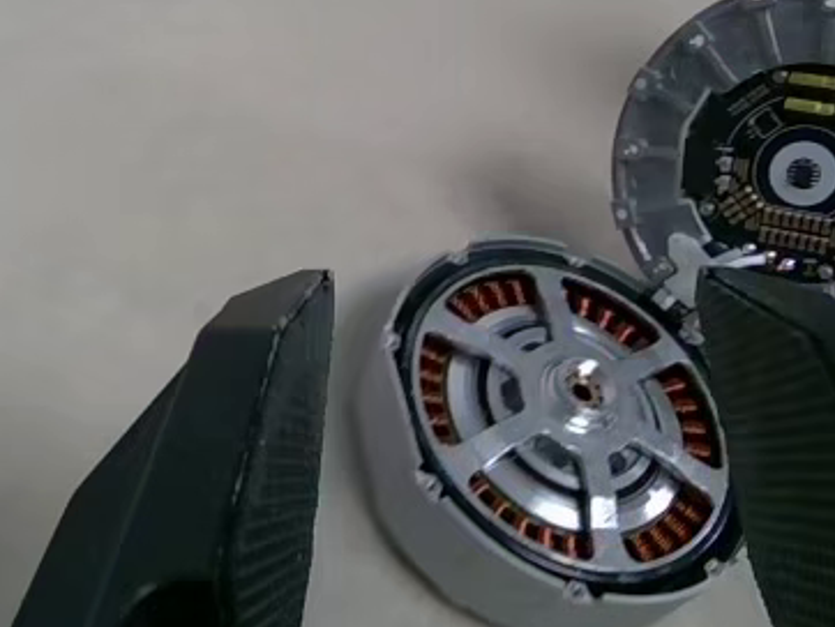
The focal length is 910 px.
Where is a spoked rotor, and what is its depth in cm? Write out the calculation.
Position in the image: (566, 413)
Opposite edges: (433, 304), (704, 529)
Size in pixels = √((704 - 433)² + (529 - 304)²) = 352 px
Actual size ≈ 7.0 cm
Depth = focal length · actual size / size in pixels = 910 · 7.0 / 352 = 18.1 cm
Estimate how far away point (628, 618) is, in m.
0.166
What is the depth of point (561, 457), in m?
0.178
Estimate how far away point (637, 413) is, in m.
0.190
